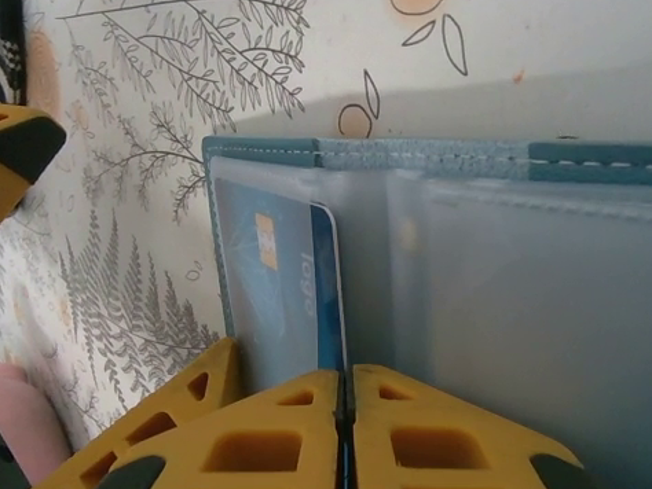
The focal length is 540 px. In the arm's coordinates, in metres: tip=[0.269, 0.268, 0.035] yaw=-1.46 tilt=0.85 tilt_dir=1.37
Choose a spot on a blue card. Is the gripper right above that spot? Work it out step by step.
Blue card: pixel (293, 282)
Where the gripper would land: (394, 369)
Error right in the picture ≈ -0.025 m
Error up in the picture ≈ 0.012 m
Picture right, in the arm's axes = (cos(yaw), sin(yaw)) = (cos(-1.46), sin(-1.46)) = (0.111, -0.994)
Picture up, in the arm's axes = (-sin(yaw), cos(yaw)) = (0.994, 0.111)
Move = error right × picture right + error up × picture up = -0.025 × (0.111, -0.994) + 0.012 × (0.994, 0.111) = (0.009, 0.026) m
Goal = tip + move = (0.269, 0.268) + (0.009, 0.026) = (0.278, 0.294) m
Distance to move = √(0.009² + 0.026²) = 0.028 m
Lined up (within 0.02 m)? 0.028 ≥ 0.02, so no
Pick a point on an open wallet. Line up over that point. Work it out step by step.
Open wallet: pixel (479, 162)
Where the gripper would land: (394, 369)
Error right in the picture ≈ 0.013 m
Error up in the picture ≈ 0.040 m
Picture right, in the arm's axes = (cos(yaw), sin(yaw)) = (cos(-1.46), sin(-1.46)) = (0.111, -0.994)
Picture up, in the arm's axes = (-sin(yaw), cos(yaw)) = (0.994, 0.111)
Move = error right × picture right + error up × picture up = 0.013 × (0.111, -0.994) + 0.040 × (0.994, 0.111) = (0.041, -0.008) m
Goal = tip + move = (0.269, 0.268) + (0.041, -0.008) = (0.310, 0.260) m
Distance to move = √(0.041² + (-0.008)²) = 0.042 m
Lined up before the move (within 0.02 m)? 0.042 ≥ 0.02, so no
